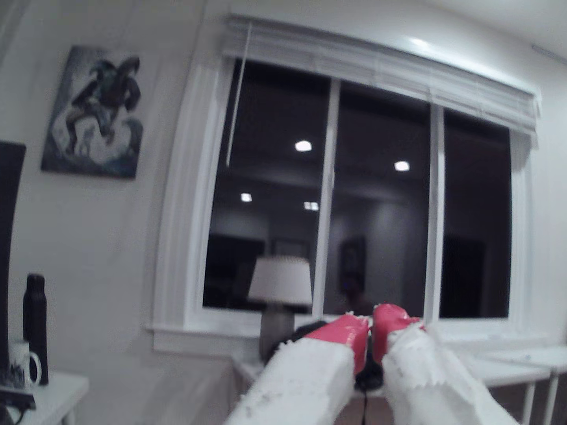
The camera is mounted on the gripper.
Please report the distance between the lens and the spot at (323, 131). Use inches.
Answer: I'd estimate 84.8 inches.
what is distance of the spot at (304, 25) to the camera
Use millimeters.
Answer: Depth: 2099 millimeters.
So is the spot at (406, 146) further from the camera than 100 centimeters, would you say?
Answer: yep
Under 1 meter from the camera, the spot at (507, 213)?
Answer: nope
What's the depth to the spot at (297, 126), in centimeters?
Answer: Its depth is about 213.2 centimeters.
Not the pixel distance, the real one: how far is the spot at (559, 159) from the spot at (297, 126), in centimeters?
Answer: Close to 151.6 centimeters.
